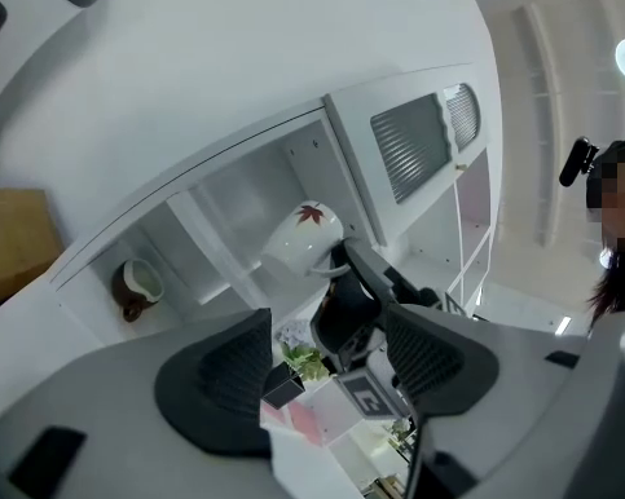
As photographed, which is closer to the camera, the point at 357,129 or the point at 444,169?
the point at 357,129

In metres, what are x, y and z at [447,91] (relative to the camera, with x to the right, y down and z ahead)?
(0.357, -0.408, 0.341)

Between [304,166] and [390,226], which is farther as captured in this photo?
[304,166]

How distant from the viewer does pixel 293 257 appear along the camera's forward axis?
0.223 m

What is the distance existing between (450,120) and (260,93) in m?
0.522

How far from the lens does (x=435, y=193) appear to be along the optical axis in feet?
1.362

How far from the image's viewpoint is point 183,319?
49.6 centimetres

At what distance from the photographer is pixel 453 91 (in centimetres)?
35.4

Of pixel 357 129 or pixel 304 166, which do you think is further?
pixel 304 166

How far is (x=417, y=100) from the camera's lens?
313mm

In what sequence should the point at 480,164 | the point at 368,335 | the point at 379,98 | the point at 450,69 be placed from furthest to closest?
the point at 480,164 → the point at 450,69 → the point at 379,98 → the point at 368,335

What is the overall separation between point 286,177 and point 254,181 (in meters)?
0.089

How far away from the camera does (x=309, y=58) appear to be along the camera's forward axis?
0.418m

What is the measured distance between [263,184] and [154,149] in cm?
29.0

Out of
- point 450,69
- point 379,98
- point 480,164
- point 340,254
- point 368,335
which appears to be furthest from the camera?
point 480,164

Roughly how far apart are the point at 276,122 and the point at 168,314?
51.7cm

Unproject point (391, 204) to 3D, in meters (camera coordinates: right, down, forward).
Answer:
(0.156, -0.086, 0.360)

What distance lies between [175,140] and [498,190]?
2280 mm

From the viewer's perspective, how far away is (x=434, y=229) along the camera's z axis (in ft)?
2.144

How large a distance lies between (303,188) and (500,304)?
24.300ft

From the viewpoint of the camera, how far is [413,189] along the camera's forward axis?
1.253 ft

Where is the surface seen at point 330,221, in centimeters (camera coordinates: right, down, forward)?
(2.2, -3.4, 23.7)

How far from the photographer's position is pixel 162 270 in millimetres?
456
